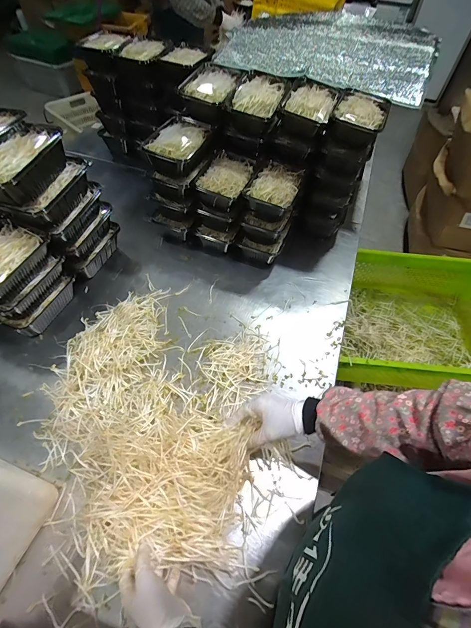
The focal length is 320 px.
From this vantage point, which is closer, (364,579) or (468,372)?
(364,579)

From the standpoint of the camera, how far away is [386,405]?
0.443 m

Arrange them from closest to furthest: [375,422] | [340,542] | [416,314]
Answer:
[340,542] < [375,422] < [416,314]

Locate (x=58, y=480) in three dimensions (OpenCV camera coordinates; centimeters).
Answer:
(-31.0, 29.3, 55.6)

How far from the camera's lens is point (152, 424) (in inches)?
23.25

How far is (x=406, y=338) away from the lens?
1.028 metres

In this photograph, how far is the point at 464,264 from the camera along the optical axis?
1.026 m

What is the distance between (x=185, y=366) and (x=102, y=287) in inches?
12.59

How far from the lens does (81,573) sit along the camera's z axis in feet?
1.573

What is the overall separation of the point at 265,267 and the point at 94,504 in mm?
647

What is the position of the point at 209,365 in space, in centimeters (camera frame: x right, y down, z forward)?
(-5.6, 11.1, 68.7)

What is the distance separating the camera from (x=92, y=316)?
0.756 meters

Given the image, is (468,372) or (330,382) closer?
(330,382)

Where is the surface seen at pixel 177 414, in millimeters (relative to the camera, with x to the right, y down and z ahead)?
(-113, 196, 618)

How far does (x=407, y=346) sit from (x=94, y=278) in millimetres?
947

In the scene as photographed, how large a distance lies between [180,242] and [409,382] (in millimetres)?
761

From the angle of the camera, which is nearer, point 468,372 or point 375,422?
point 375,422

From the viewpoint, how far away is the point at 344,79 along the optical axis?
2.674 ft

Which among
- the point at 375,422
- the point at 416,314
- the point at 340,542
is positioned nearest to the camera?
the point at 340,542

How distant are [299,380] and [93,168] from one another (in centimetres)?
97.7

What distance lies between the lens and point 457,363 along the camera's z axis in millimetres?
994

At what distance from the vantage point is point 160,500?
51.9 cm

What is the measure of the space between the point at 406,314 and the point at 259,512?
2.796 ft
